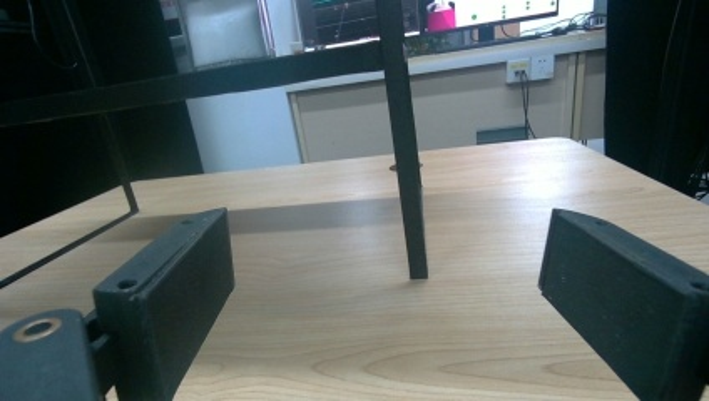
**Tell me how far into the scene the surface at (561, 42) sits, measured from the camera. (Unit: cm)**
139.4 centimetres

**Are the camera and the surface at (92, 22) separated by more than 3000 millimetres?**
no

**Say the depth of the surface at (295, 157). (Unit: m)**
1.718 metres

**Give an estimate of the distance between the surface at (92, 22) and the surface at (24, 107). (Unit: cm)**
156.7 centimetres

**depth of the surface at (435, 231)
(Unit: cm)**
31.5 centimetres

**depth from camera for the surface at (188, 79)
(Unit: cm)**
21.8 centimetres

